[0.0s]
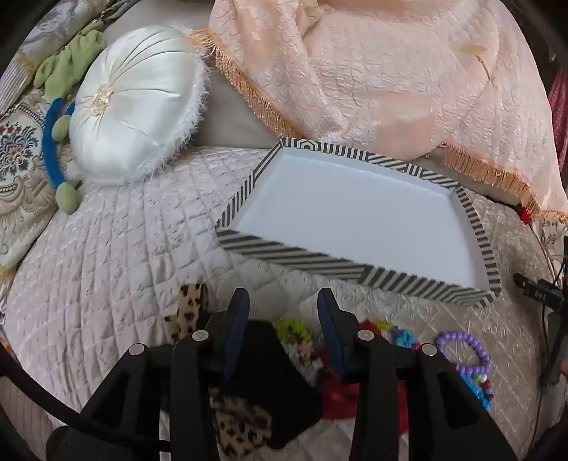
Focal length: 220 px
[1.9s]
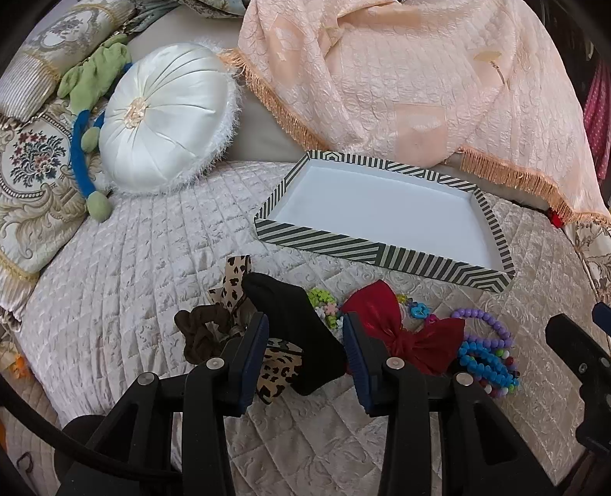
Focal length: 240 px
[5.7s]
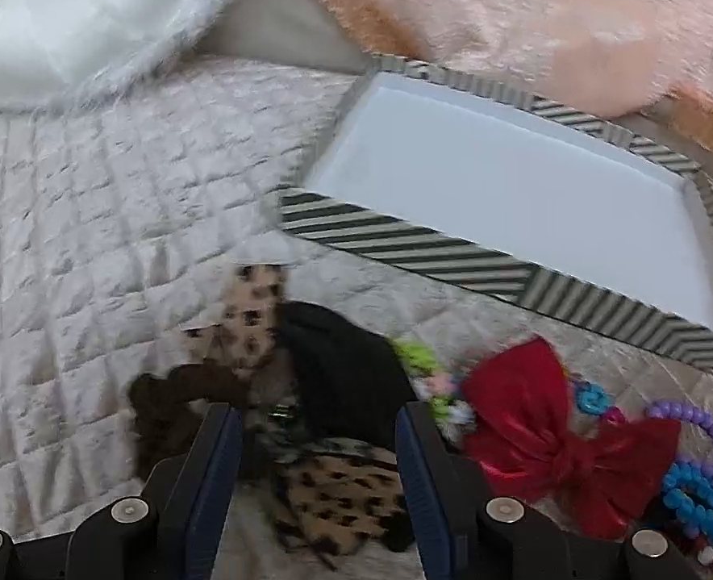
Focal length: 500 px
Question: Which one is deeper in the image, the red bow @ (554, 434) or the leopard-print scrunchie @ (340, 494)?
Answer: The red bow

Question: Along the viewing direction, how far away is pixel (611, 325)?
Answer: 27.0 cm

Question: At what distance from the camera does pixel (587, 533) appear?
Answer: 18.5 cm

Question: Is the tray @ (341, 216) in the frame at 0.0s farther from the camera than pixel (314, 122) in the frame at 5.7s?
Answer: No

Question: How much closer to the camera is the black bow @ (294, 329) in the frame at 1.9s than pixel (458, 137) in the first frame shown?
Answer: 10.9 cm

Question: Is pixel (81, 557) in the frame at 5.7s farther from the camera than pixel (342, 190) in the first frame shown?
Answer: No

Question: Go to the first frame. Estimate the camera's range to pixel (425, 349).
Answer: 6.3 cm

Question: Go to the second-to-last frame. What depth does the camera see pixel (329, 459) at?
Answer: 12.4 cm

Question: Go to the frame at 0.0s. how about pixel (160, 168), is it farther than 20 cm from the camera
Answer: Yes

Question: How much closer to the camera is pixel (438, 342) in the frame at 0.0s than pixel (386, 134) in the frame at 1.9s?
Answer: 23.5 cm

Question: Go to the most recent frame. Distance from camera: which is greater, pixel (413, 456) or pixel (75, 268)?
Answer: Pixel (75, 268)

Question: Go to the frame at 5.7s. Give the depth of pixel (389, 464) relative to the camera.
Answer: 15.9 cm

